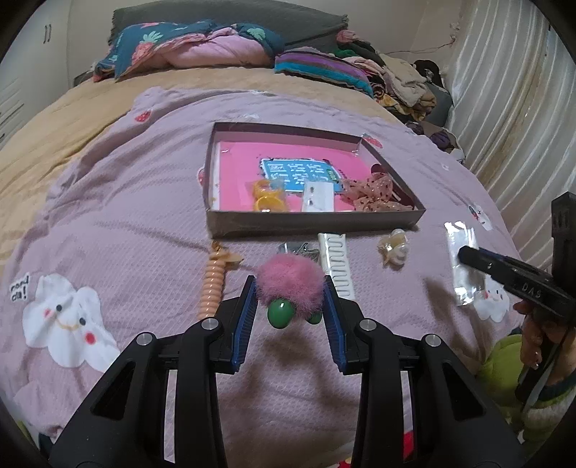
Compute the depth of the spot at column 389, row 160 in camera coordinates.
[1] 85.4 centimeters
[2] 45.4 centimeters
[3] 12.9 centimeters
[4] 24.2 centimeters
[2] 45.4 centimeters
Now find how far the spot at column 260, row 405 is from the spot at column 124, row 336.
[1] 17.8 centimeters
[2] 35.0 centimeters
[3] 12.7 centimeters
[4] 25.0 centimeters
[3] 12.7 centimeters
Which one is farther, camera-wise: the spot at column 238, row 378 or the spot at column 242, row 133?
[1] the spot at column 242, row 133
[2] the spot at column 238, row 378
[1] the spot at column 242, row 133
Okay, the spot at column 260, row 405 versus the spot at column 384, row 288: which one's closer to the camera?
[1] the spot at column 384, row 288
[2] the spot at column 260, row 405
[2] the spot at column 260, row 405
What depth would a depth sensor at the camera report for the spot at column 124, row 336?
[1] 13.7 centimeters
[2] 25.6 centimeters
[1] 13.7 centimeters
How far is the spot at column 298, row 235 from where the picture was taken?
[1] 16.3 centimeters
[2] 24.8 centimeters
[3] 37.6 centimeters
[2] 24.8 centimeters
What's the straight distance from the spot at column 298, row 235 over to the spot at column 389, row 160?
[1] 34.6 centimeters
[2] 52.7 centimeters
[1] 34.6 centimeters
